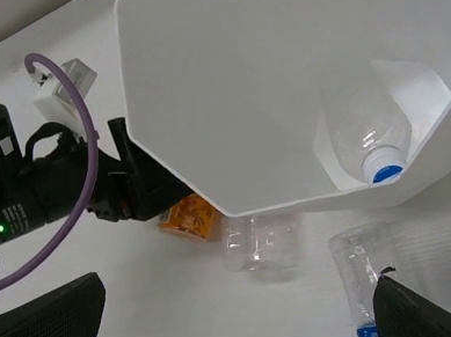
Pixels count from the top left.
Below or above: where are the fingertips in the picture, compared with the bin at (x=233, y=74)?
Below.

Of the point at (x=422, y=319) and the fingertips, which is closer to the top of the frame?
The fingertips.

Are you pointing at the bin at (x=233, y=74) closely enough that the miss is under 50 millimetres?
No.

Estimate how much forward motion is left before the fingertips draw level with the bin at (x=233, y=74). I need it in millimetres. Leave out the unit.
252

